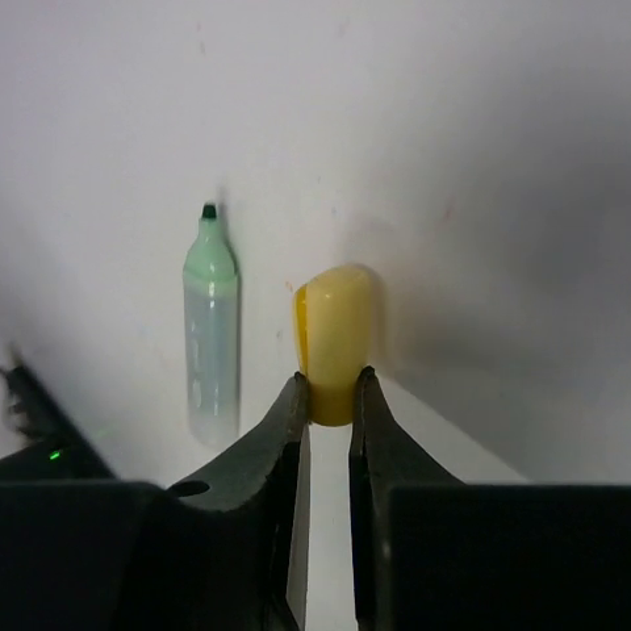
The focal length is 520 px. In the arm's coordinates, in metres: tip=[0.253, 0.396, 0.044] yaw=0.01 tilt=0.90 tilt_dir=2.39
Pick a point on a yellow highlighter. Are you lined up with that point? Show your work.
Yellow highlighter: pixel (333, 314)
Spot straight below the gripper: (375, 368)
Error right in the picture ≈ 0.004 m
Error up in the picture ≈ 0.024 m
Picture right, in the arm's axes = (cos(yaw), sin(yaw)) = (cos(0.01), sin(0.01)) = (1.000, 0.010)
Picture up, in the arm's axes = (-sin(yaw), cos(yaw)) = (-0.010, 1.000)
Move = error right * picture right + error up * picture up = 0.004 * (1.000, 0.010) + 0.024 * (-0.010, 1.000) = (0.004, 0.024) m
Goal = tip + move = (0.253, 0.396) + (0.004, 0.024) = (0.257, 0.420) m
Length of the move = sqrt(0.004^2 + 0.024^2) = 0.024 m
Lined up (within 0.02 m)? 0.024 >= 0.02, so no
